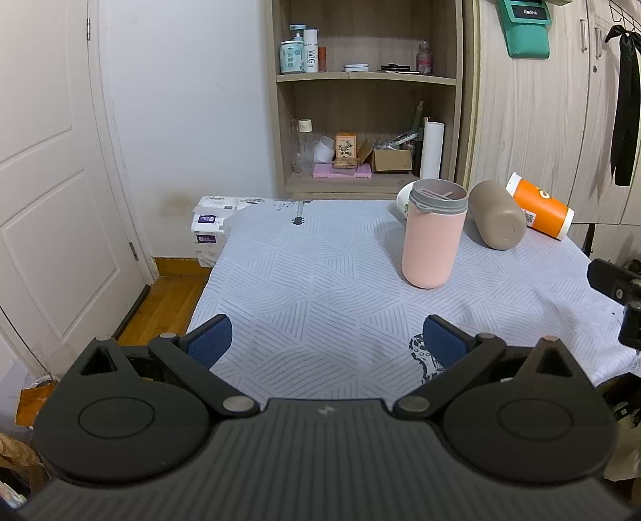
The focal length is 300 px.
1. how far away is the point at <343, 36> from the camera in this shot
approx. 31.8 in
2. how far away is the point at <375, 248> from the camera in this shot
approx. 16.0 in
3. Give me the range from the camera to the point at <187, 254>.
approx. 56.3 in
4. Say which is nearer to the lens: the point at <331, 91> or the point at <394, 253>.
the point at <394, 253>
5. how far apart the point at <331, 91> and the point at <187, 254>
approx. 41.4 in
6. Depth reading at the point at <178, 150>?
approx. 44.4 in
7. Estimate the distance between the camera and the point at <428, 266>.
approx. 12.3 in
